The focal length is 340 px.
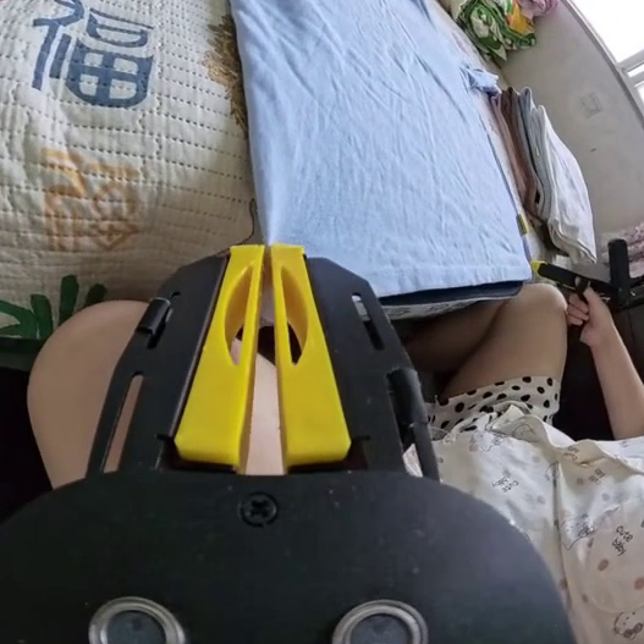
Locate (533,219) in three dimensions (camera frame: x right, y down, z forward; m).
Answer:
(0.821, -0.342, 1.153)

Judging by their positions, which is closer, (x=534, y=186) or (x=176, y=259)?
(x=176, y=259)

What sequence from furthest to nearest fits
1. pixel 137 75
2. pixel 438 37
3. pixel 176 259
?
pixel 438 37 → pixel 176 259 → pixel 137 75

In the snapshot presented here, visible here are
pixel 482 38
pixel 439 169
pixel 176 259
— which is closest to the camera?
pixel 176 259

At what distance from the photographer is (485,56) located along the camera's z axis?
1.934 meters

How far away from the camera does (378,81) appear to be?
499mm

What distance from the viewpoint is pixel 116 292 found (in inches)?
13.91

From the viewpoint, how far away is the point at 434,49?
777mm

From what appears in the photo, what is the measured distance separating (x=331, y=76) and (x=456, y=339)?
957 millimetres

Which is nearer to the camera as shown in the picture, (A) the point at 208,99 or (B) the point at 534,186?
(A) the point at 208,99

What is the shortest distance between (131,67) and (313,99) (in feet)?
0.754

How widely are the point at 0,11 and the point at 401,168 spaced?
0.544 meters

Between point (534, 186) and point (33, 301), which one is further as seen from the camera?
point (534, 186)

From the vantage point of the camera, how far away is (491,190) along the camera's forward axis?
775mm

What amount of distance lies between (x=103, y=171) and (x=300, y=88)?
26.6cm

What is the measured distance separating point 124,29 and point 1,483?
0.513 m

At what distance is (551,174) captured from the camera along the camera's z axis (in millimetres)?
1104

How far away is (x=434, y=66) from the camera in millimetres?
728

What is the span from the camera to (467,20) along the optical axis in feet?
5.362

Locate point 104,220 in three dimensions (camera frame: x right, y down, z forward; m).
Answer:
(-0.193, -0.084, 0.255)

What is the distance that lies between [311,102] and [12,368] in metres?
0.523

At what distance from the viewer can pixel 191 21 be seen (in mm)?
288

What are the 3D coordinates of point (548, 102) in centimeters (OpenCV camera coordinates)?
(181.0, -150.8, 195.8)
